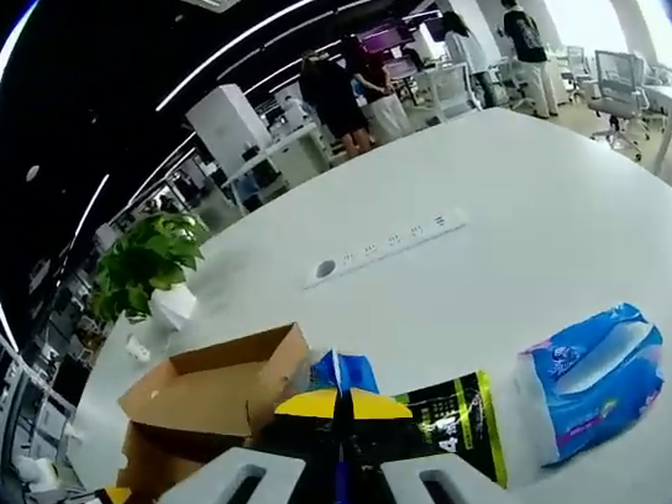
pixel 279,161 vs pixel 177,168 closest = pixel 279,161
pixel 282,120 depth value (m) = 5.027
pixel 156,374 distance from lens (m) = 0.333
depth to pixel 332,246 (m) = 0.529
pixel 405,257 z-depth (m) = 0.396
